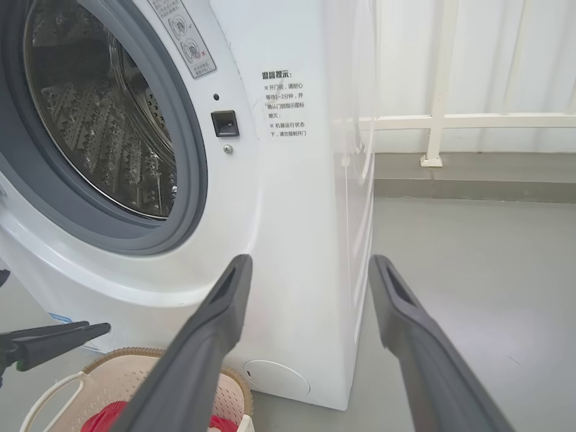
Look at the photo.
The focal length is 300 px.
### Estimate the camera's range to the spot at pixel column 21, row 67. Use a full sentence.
Relative to the camera, the spot at pixel column 21, row 67 sits at a depth of 16 in.

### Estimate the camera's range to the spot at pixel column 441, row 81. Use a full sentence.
Relative to the camera, the spot at pixel column 441, row 81 sits at a depth of 38 in.

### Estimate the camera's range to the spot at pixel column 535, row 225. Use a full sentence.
Relative to the camera, the spot at pixel column 535, row 225 sits at a depth of 33 in.

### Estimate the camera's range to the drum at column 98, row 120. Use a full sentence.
Relative to the camera, the drum at column 98, row 120 sits at a depth of 25 in.

